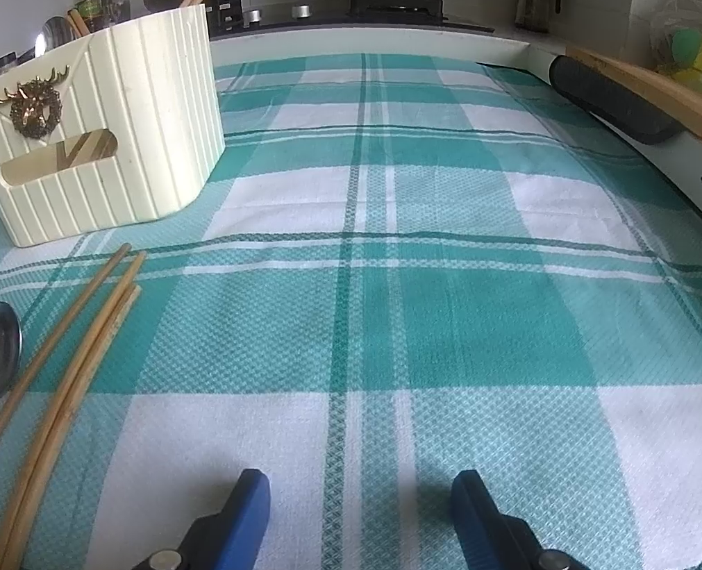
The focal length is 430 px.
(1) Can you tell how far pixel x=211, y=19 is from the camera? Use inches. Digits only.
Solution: 29.7
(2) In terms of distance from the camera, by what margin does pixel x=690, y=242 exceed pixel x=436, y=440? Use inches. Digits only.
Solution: 4.0
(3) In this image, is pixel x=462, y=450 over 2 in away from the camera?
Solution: yes
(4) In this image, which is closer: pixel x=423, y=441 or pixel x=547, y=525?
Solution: pixel x=547, y=525
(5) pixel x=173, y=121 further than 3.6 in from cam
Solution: yes
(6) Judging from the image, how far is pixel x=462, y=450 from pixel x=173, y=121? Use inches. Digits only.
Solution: 8.9
